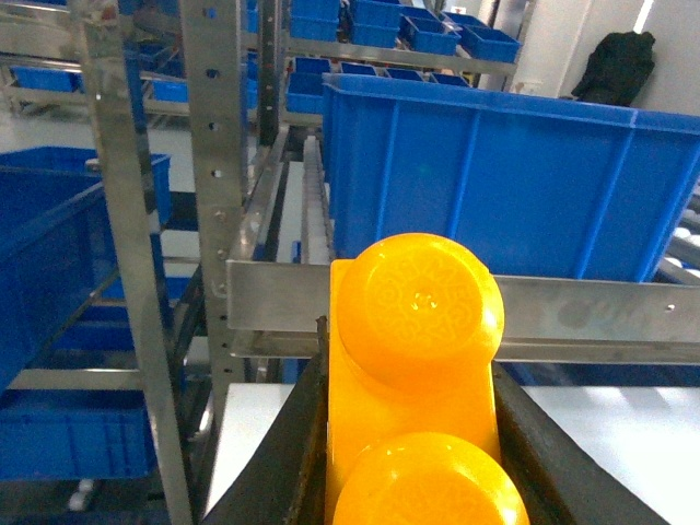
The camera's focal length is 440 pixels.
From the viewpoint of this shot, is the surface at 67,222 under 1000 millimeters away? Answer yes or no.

Yes.

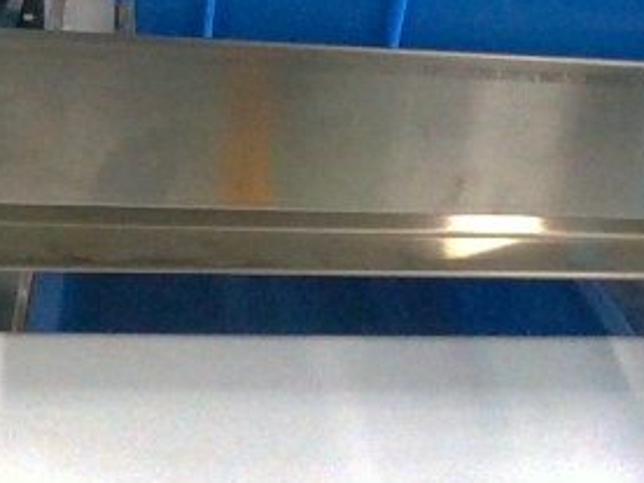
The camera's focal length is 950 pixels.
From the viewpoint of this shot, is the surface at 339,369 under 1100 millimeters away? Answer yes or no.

Yes.

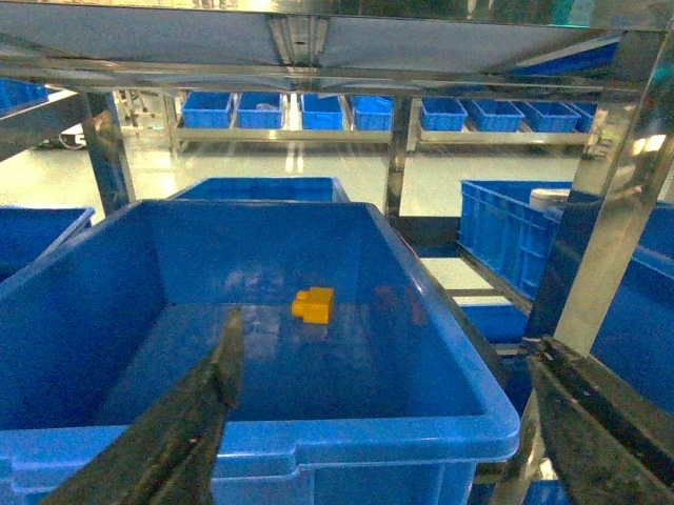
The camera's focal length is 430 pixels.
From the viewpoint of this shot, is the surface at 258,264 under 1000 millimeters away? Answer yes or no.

Yes.

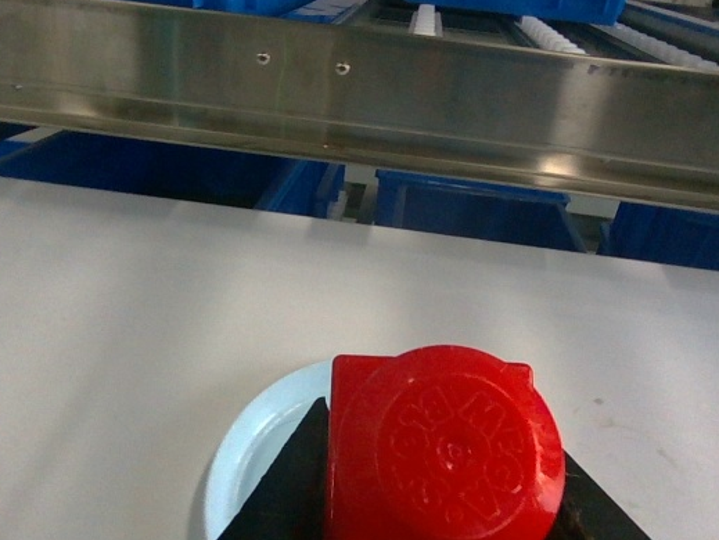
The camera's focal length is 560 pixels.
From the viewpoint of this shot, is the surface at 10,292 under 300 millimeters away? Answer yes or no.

No.

